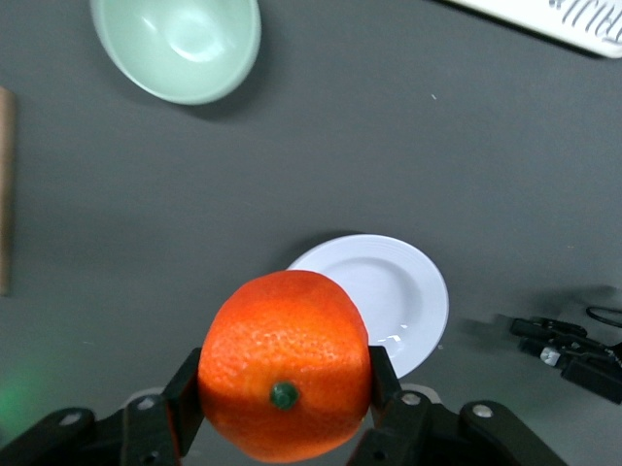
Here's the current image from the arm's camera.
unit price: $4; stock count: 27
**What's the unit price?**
$4

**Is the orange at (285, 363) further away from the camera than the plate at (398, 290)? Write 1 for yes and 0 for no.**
0

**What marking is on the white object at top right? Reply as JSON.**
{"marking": "dark parallel lines"}

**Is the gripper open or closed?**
Partly open, around the fruit

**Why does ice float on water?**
Ice floats because it is less dense than liquid water.

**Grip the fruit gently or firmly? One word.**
Gently

